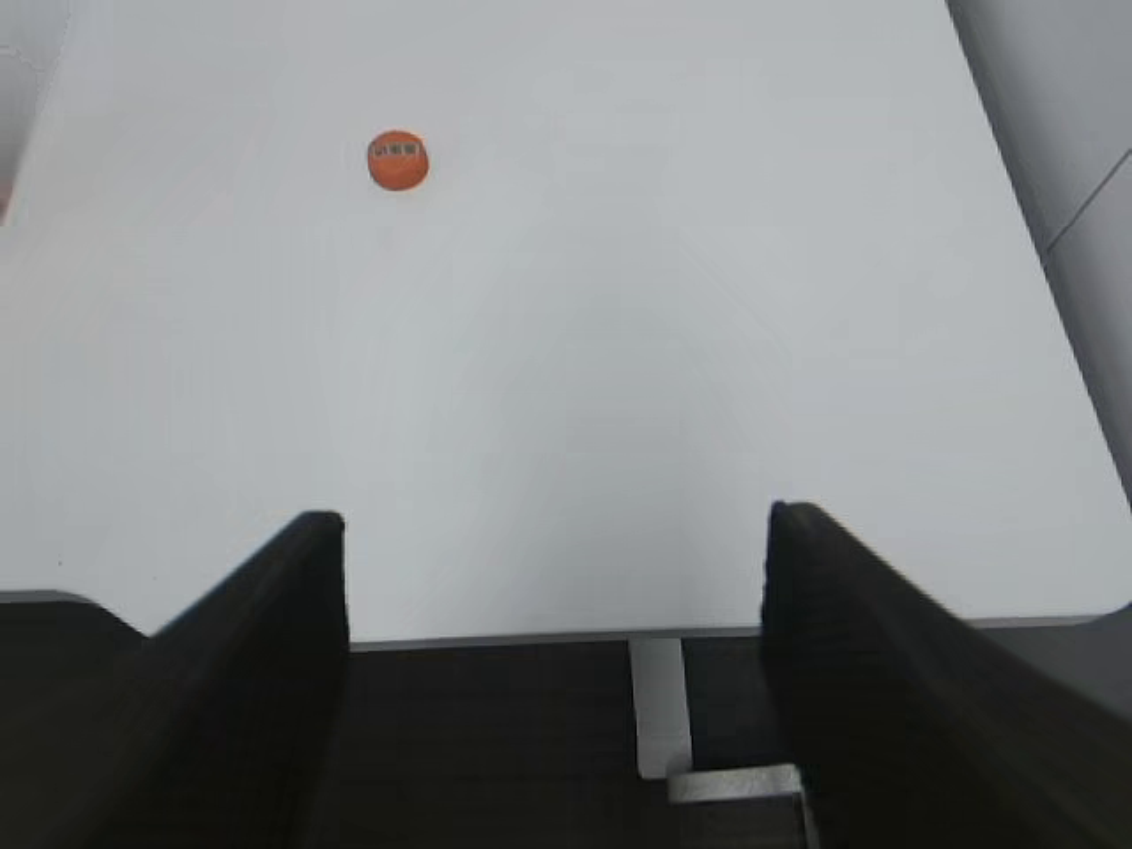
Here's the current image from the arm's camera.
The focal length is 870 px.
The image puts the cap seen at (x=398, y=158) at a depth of 436 millimeters.
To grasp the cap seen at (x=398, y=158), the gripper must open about 31 millimeters.
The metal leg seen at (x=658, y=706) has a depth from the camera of 975 millimeters.
